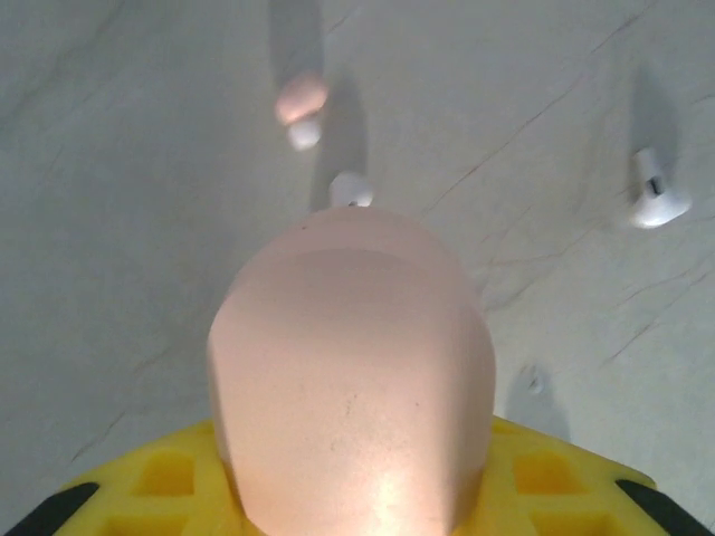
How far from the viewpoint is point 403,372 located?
0.059 m

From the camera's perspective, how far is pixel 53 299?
166mm

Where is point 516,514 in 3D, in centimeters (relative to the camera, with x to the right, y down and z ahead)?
(2.1, 3.1, 5.5)

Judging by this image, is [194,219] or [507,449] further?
[194,219]

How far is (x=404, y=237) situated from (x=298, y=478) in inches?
1.49

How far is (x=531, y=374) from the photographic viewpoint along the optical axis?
0.181 meters

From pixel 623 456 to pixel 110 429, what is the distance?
0.210 meters

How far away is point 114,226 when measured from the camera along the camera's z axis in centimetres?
16.8

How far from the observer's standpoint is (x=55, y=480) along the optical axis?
166 mm

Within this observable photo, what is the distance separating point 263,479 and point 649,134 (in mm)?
207

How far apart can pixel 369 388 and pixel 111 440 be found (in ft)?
0.501

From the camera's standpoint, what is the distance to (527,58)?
182 mm

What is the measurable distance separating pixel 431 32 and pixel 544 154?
0.068m

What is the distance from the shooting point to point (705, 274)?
0.616ft

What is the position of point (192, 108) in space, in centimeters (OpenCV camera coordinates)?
(-6.2, -6.3, 17.0)

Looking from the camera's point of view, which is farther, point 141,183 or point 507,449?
point 141,183

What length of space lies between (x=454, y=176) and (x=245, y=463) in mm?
145

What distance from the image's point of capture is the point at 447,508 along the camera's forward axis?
6.2 centimetres

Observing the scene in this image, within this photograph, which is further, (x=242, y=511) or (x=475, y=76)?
(x=475, y=76)

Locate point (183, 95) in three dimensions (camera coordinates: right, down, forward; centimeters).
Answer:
(-6.5, -6.8, 17.0)

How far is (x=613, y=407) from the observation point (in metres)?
0.184
